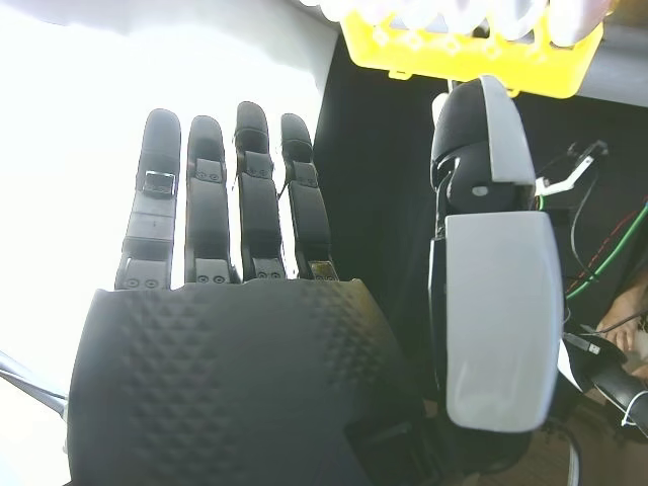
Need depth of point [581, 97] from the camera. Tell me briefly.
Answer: Looks like 71.3 centimetres.
